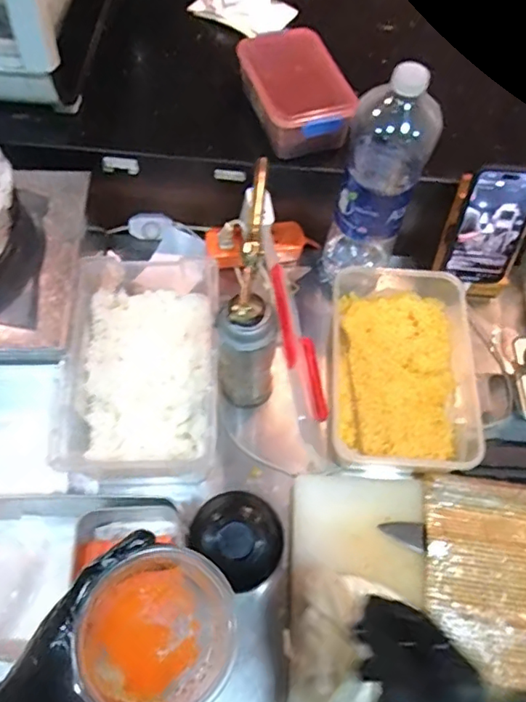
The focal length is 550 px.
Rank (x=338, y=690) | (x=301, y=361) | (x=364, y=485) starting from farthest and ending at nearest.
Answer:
(x=301, y=361), (x=364, y=485), (x=338, y=690)

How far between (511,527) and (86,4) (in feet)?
2.574

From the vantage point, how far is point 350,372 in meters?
0.668

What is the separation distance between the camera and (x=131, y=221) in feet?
2.496

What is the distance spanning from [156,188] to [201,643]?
0.574m

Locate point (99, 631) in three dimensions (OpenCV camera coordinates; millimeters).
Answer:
(-116, 200, 391)

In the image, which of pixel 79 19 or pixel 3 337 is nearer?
pixel 3 337

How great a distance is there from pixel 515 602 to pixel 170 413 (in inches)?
16.41

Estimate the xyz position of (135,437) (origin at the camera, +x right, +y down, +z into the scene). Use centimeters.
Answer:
(-14.4, 9.7, 61.9)

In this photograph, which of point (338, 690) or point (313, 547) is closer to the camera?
point (338, 690)

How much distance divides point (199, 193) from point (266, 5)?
27.3 centimetres

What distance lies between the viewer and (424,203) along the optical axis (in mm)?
799

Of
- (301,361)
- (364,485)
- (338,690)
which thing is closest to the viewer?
(338,690)

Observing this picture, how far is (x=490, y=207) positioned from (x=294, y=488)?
1.311ft

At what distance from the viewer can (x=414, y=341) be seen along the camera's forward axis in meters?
0.691

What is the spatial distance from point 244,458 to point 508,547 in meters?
0.301

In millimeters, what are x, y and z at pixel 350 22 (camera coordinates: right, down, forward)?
(127, -475, 792)

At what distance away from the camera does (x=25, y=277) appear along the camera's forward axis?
2.006 feet

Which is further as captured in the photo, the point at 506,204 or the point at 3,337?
the point at 506,204

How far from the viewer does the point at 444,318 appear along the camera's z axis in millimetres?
698

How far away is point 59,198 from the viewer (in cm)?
62.9

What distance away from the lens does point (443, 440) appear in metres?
0.635

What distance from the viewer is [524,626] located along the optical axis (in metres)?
0.556
